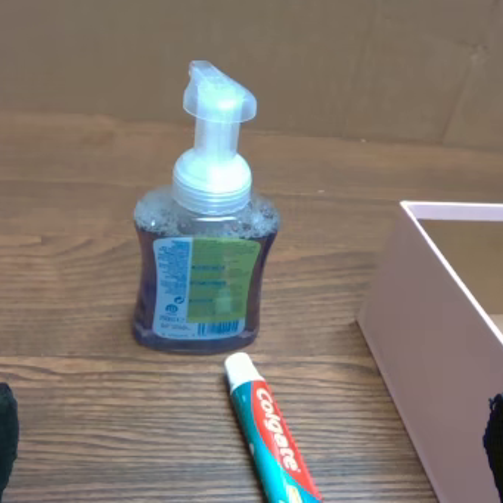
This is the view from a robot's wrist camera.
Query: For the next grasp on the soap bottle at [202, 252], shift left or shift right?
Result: Left
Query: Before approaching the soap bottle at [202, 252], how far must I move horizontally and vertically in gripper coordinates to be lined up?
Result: Left by 2.8 centimeters and down by 4.6 centimeters
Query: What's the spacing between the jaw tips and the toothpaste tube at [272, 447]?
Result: Roughly 16.6 centimeters
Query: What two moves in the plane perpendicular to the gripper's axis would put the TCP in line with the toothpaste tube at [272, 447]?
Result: Right by 0.9 centimeters and down by 13.1 centimeters
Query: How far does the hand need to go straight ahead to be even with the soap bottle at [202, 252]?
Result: Roughly 15.4 centimeters
